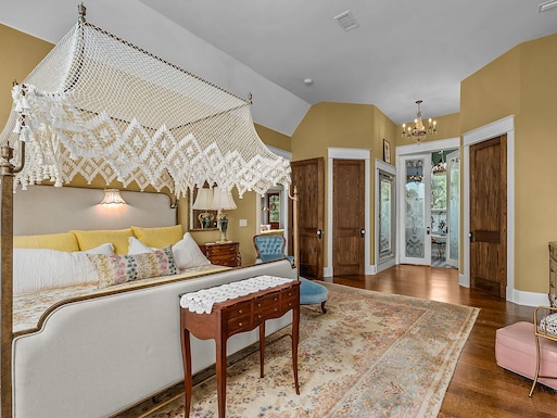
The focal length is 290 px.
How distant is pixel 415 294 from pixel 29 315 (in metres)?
4.57

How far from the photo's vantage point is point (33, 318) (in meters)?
1.83

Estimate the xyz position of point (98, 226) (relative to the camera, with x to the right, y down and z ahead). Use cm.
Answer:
(-209, 21, 344)

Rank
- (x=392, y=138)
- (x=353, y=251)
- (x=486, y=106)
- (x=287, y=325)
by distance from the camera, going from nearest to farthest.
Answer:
(x=287, y=325), (x=486, y=106), (x=353, y=251), (x=392, y=138)

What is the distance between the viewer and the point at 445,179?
22.6 ft

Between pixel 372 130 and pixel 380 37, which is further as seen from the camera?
pixel 372 130

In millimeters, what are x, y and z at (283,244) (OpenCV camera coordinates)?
(110, 641, 5061)

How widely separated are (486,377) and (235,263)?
135 inches

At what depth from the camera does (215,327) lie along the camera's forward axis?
1.59 metres

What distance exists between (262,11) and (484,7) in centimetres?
251

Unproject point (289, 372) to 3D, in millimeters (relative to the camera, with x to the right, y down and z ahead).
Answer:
(95, 1342, 2305)

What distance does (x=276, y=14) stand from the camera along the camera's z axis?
3.30 metres

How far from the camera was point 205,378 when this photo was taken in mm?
2230

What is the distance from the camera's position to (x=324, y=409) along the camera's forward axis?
185cm

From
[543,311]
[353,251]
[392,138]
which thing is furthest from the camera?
[392,138]

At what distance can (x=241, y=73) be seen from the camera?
14.5ft

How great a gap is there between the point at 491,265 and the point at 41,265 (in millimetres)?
5662

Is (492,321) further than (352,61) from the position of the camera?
No

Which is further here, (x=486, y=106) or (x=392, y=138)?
(x=392, y=138)

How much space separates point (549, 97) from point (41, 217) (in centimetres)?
633

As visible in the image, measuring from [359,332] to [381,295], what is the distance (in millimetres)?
1471

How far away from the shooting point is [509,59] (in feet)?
13.3

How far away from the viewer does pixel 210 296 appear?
176cm
